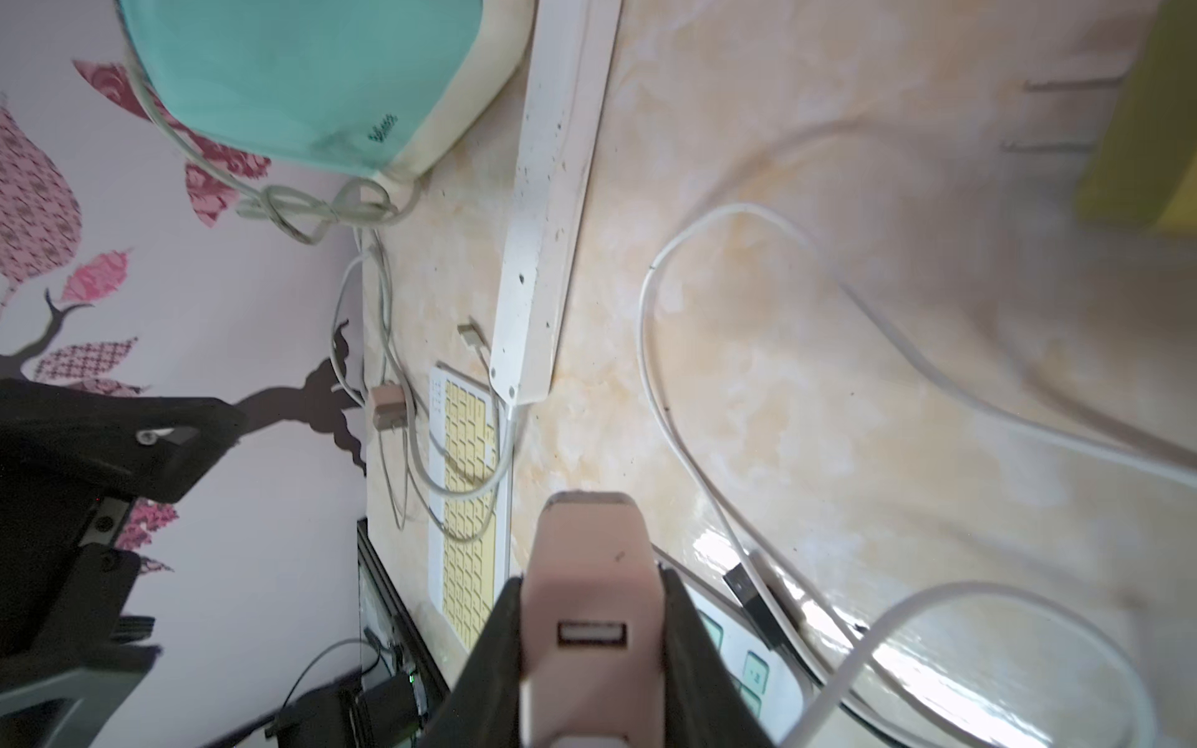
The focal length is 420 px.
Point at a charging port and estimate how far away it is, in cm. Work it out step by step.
Pixel: (575, 632)
Edge pixels: (558, 633), (626, 635)
Span in the image = √((626 − 558)² + (635 − 633)²) = 68 px
True span ≈ 1.2 cm
Depth = focal length × true span / span in the image = 420 × 1.2 / 68 = 7.4 cm
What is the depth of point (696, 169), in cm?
19.1
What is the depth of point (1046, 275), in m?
0.11
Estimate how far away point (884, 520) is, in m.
0.14
